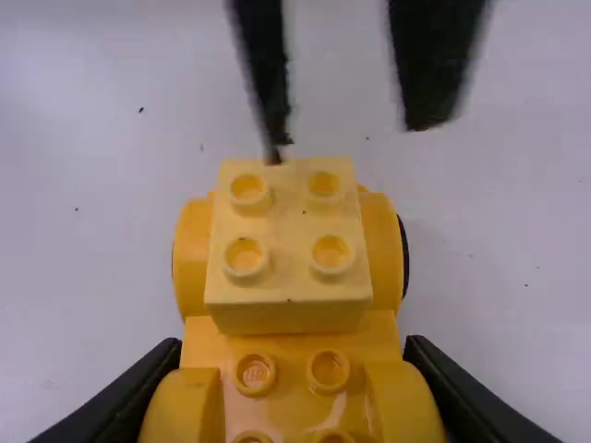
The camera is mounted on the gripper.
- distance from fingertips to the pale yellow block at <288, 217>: 4 centimeters
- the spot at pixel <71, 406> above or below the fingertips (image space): below
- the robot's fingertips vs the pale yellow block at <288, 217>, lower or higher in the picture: lower
